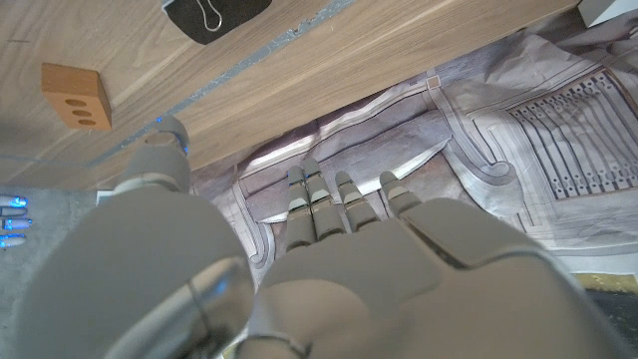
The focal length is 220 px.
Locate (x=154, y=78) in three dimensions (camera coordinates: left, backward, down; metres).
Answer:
(0.253, -0.350, -0.155)

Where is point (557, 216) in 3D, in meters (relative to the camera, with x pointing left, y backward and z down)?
(-0.449, -0.409, 0.053)

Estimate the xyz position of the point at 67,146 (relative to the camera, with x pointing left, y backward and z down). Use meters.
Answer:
(0.524, -0.472, -0.077)

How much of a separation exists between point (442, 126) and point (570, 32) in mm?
257

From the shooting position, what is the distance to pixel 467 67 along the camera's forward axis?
0.491 metres

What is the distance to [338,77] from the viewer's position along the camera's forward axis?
44.9 centimetres

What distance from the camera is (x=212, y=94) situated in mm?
417

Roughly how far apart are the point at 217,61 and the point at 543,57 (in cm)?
57.3

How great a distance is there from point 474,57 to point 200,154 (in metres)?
0.723

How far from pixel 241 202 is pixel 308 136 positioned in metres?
0.263

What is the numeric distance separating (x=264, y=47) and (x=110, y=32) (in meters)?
0.187

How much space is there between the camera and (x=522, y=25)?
0.423m

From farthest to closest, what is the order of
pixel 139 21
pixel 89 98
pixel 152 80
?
pixel 152 80 → pixel 89 98 → pixel 139 21

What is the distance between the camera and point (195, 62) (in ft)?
1.114

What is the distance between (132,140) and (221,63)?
0.317 meters

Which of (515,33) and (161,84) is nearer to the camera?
(161,84)

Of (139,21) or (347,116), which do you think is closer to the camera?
(139,21)

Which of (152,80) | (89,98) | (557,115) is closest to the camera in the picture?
(89,98)

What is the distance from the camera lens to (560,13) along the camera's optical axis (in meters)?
0.417

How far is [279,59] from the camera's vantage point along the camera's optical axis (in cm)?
37.0

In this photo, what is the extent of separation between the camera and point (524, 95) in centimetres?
42.6

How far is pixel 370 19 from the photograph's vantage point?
333 millimetres

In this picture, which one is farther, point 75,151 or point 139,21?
point 75,151
